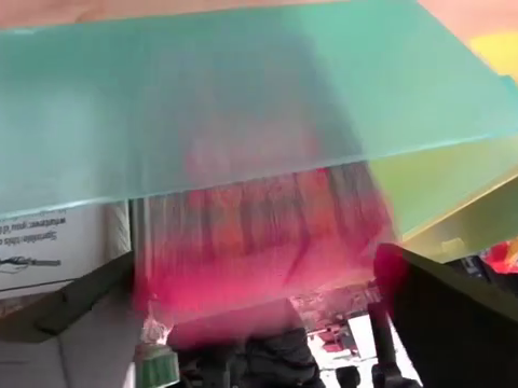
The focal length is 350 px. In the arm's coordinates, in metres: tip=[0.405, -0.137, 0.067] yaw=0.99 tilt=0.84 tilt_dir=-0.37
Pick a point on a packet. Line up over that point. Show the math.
Packet: pixel (251, 237)
Going straight down, the gripper lands at: (214, 75)
Error right in the picture ≈ -0.004 m
Error up in the picture ≈ 0.022 m, ignoring height (the point only appears below the landing spot because of the viewpoint)
Picture right, in the arm's axes = (cos(yaw), sin(yaw)) = (cos(0.99), sin(0.99)) = (0.549, 0.836)
Picture up, in the arm's axes = (-sin(yaw), cos(yaw)) = (-0.836, 0.549)
Move = error right * picture right + error up * picture up = -0.004 * (0.549, 0.836) + 0.022 * (-0.836, 0.549) = (-0.021, 0.009) m
Goal = tip + move = (0.405, -0.137) + (-0.021, 0.009) = (0.384, -0.128) m
Length of the move = sqrt((-0.021)^2 + 0.009^2) = 0.023 m
Lined up before moving (within 0.02 m)? 0.023 >= 0.02, so no
